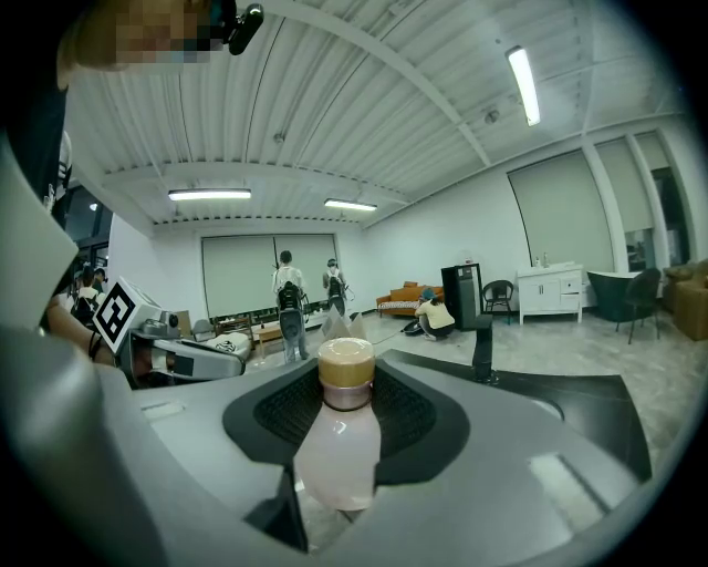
camera range to pixel <310, 317> (feet)	14
pixel <353, 143> camera range (feet)	6
pixel <258, 286> distance to camera (feet)	12
point-to-point distance pixel <310, 206>–pixel <353, 143> (feet)	6
pixel <285, 145> range from camera (feet)	5
range pixel <467, 276> to pixel <258, 286> (feet)	14
pixel <310, 206>/pixel <467, 276> farther from lens	pixel <310, 206>
